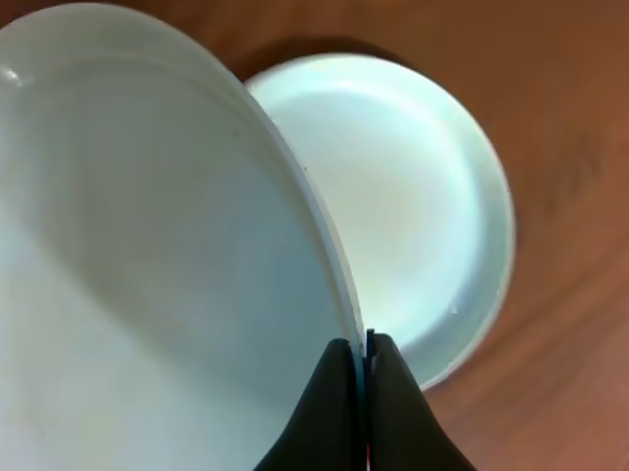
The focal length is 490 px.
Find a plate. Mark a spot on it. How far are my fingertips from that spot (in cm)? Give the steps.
Where the fingertips would meet: pixel (346, 376), depth ≈ 9.5 cm
Plate: pixel (390, 146), depth ≈ 29.7 cm
Forward = object depth − fingertip depth = 29.7 − 9.5 = 20.2 cm
Right of the fingertips ≈ 2.6 cm
Down from the fingertips ≈ -6.5 cm
Distance = √(forward² + right² + down²) = √(20.2² + 2.6² + (-6.5)²) = 21.4 cm
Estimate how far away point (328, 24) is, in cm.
29.5
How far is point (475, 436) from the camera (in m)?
0.306
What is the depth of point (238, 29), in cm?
27.6
